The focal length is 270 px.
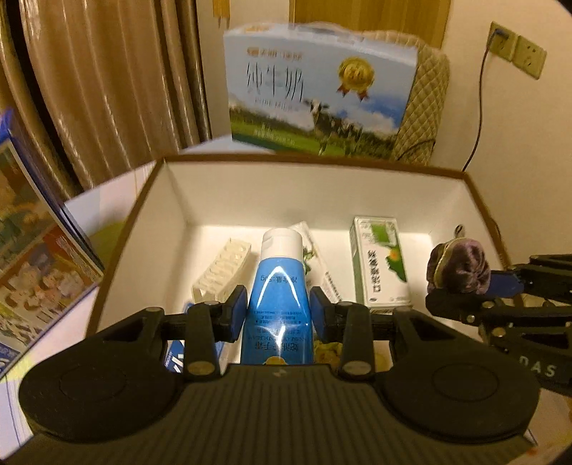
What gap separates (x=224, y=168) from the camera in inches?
10.48

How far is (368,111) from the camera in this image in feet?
1.046

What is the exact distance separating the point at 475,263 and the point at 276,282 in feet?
0.401

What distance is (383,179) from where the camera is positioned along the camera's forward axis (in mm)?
267

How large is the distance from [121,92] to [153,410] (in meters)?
1.364

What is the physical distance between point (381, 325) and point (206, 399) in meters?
0.069

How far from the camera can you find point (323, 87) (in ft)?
1.060

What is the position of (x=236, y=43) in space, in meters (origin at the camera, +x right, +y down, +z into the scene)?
(-0.063, -0.268, 0.319)

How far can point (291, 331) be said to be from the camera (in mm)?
130

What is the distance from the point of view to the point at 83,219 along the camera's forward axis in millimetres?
346

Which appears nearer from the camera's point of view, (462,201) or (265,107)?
(462,201)

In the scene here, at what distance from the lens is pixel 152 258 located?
244mm

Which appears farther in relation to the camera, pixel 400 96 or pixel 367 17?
pixel 367 17

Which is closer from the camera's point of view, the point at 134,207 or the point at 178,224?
the point at 134,207

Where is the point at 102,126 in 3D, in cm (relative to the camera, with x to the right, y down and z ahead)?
(-86.8, -49.1, 102.8)

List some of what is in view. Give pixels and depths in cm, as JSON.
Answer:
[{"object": "green-and-white carton", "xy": [380, 264], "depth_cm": 27.6}, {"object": "blue squeeze tube", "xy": [277, 303], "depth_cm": 13.9}]

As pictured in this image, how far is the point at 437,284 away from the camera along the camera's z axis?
0.144 meters

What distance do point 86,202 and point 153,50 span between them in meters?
0.898
